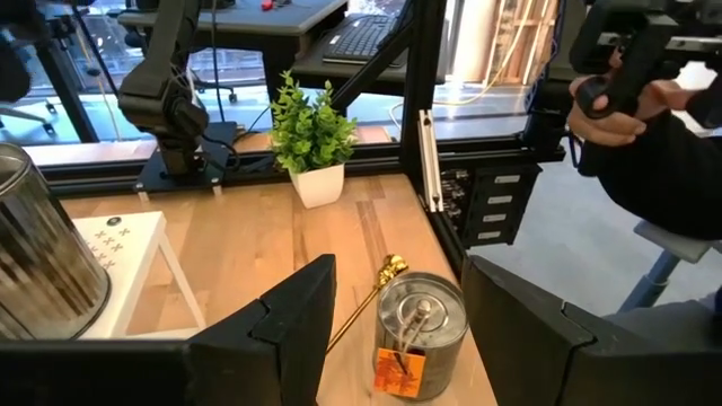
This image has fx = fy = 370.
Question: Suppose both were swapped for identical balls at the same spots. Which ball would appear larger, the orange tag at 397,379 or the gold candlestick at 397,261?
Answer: the orange tag

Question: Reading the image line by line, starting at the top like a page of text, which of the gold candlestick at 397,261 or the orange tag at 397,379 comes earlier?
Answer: the gold candlestick

